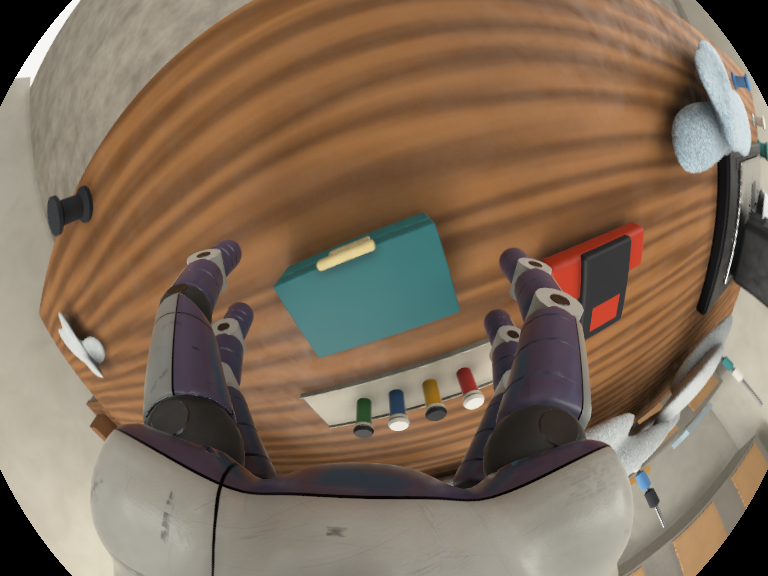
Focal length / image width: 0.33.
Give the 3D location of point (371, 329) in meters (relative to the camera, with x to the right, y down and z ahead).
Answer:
(-0.012, 0.039, 0.238)

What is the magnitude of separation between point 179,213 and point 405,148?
25.6 centimetres

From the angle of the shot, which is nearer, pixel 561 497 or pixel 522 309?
pixel 561 497

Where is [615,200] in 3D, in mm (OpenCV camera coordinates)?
(305, -115, 225)

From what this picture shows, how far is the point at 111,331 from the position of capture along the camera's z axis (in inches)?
11.53

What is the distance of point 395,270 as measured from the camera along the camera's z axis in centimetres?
21.1

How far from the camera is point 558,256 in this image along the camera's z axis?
232 millimetres

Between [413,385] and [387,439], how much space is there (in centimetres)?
16.8

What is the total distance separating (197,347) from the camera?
6.8 cm

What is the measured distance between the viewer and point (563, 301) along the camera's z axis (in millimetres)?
104

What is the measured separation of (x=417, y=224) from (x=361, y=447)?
43.1cm

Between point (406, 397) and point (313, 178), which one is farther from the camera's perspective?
point (406, 397)

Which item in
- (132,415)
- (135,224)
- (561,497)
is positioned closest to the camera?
(561,497)

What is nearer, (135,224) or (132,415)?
(135,224)

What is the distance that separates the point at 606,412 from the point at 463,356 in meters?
0.647

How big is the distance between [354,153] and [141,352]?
1.646ft

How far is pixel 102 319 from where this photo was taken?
0.280 meters

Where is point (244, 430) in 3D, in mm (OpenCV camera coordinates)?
(-69, 70, 100)

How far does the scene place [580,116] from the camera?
0.593ft

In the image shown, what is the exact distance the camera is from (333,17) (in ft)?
0.456

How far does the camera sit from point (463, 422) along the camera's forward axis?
15.85 inches

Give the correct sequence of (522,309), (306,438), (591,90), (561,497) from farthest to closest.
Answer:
1. (306,438)
2. (591,90)
3. (522,309)
4. (561,497)

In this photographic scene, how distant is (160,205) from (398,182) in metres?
0.278
